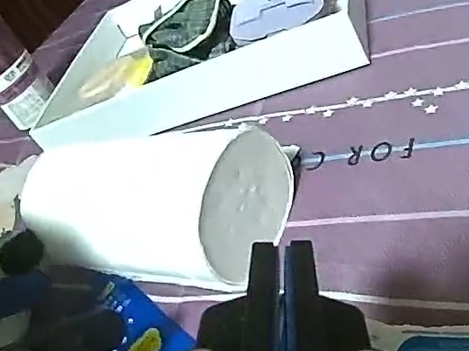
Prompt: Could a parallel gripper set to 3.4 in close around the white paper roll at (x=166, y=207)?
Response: yes

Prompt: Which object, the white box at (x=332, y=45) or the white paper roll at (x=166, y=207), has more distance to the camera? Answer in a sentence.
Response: Of the pair the white box at (x=332, y=45) and the white paper roll at (x=166, y=207), the one farther out is the white box.

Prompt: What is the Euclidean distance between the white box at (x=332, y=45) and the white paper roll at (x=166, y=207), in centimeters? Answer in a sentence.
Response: The real-world distance between the white box at (x=332, y=45) and the white paper roll at (x=166, y=207) is approximately 15.3 cm.

